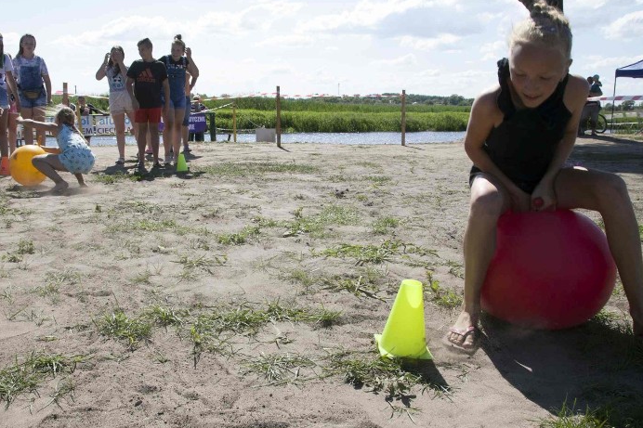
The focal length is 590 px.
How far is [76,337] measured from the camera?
9.91 ft

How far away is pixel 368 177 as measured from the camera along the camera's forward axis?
8.90m

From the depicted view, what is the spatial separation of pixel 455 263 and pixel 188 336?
7.28 ft

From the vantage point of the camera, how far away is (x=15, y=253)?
14.3 ft

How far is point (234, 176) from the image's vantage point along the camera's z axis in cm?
875

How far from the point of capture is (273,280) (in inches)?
156

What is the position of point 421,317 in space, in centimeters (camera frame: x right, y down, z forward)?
(48, 49, 287)

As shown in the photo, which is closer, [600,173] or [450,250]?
[600,173]

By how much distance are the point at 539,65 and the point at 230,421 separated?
7.12 ft

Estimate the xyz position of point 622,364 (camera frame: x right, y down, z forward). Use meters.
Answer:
(1.42, 0.71, 2.86)

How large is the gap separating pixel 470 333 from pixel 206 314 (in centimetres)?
144

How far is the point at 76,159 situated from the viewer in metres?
7.41

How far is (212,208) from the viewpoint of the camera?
6260mm

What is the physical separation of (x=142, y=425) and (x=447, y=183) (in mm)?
6807

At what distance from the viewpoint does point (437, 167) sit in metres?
10.7

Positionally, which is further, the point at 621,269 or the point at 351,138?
the point at 351,138

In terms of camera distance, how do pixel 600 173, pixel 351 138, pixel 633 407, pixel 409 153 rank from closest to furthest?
pixel 633 407 < pixel 600 173 < pixel 409 153 < pixel 351 138

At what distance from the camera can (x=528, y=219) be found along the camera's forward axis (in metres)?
3.15

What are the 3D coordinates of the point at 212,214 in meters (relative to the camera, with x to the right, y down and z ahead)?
(-1.10, 0.01, 5.92)

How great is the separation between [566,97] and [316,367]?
6.35ft

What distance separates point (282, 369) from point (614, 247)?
1815 mm

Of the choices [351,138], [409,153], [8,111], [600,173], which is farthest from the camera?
[351,138]

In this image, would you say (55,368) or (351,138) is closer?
(55,368)
